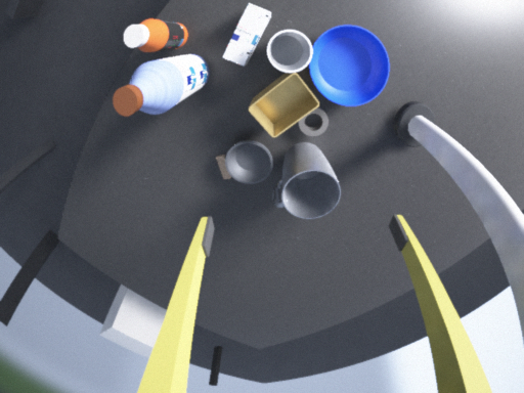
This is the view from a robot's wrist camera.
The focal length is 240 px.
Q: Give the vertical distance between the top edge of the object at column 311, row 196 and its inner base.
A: 11.0 cm
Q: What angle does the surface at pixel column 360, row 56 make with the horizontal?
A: 0 degrees
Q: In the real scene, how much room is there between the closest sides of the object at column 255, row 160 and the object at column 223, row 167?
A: 1.2 cm
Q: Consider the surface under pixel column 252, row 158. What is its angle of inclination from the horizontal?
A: 0 degrees
